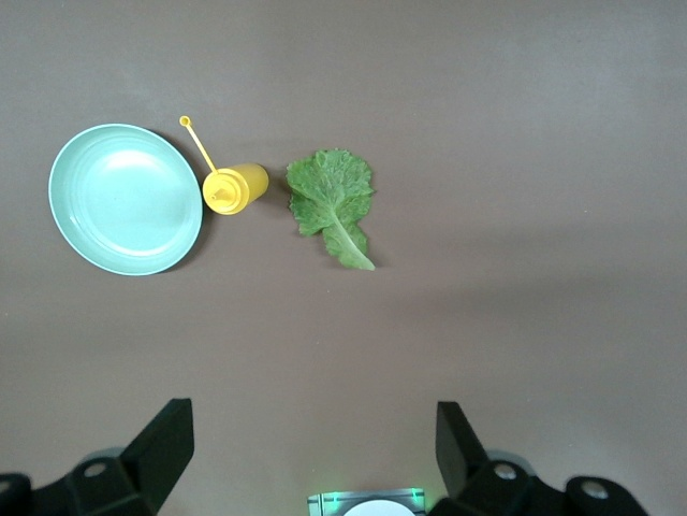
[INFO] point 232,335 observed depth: 62.0 cm
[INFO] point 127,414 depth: 65.2 cm
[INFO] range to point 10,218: 56.8 cm
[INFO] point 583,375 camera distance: 64.8 cm
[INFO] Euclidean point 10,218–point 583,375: 87.5 cm
